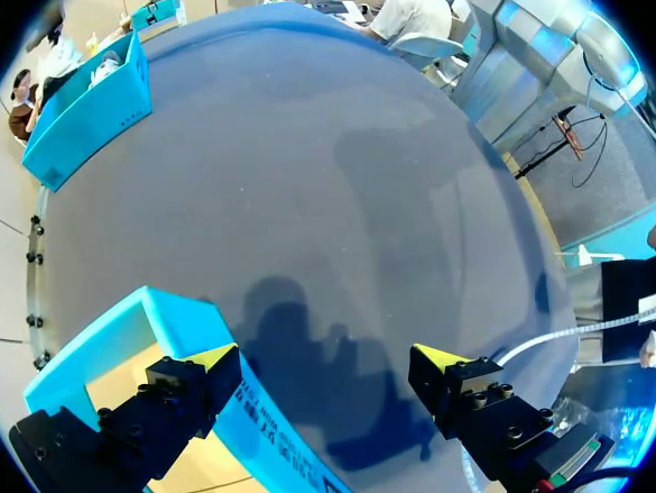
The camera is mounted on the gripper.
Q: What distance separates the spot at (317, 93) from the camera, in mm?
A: 381 mm
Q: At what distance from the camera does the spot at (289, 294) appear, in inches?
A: 10.5 in
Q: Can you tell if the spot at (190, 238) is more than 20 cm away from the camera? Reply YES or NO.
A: YES
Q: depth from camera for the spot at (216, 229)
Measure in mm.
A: 277 mm
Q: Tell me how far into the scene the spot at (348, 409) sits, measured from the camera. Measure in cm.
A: 23.5 cm
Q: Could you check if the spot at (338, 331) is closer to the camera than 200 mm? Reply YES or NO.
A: NO
